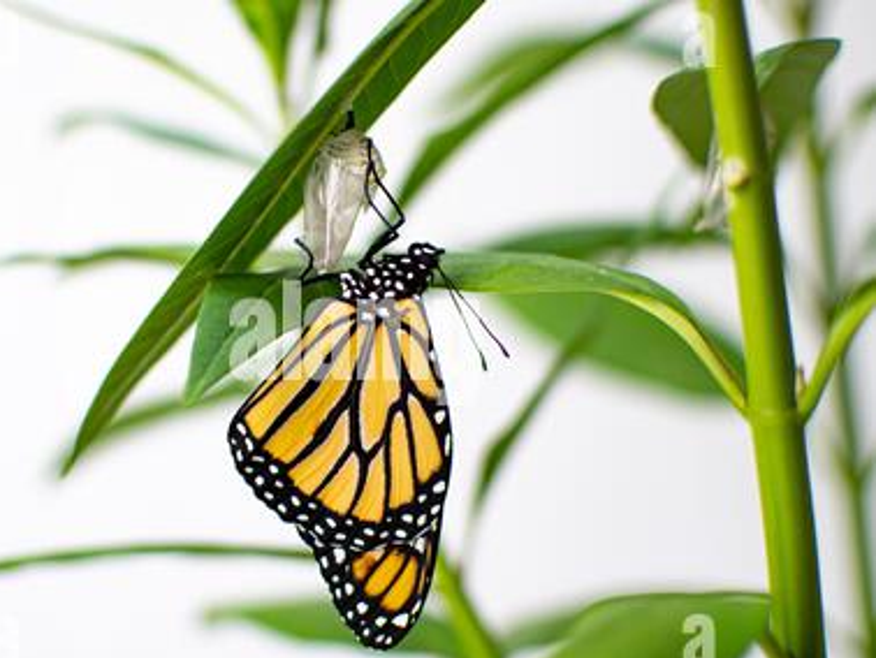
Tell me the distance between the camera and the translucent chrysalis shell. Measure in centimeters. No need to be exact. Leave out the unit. 32
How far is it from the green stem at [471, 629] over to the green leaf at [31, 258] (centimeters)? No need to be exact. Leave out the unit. 12
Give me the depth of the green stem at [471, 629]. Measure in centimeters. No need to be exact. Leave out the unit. 41
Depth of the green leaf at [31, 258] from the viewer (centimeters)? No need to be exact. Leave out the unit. 39
